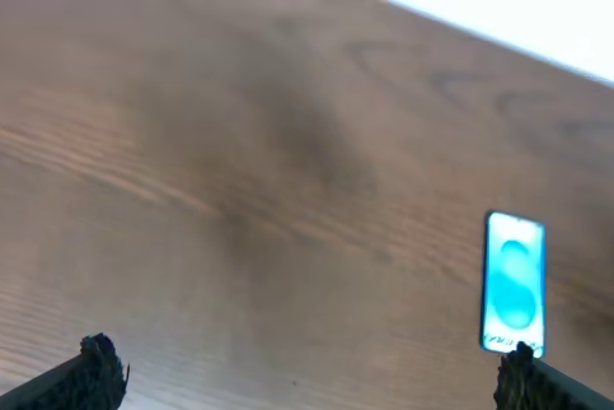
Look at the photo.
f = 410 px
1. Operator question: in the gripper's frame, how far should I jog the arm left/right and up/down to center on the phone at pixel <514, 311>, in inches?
8.8 inches right, 8.1 inches down
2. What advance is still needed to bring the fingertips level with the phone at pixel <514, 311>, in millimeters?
295 millimeters
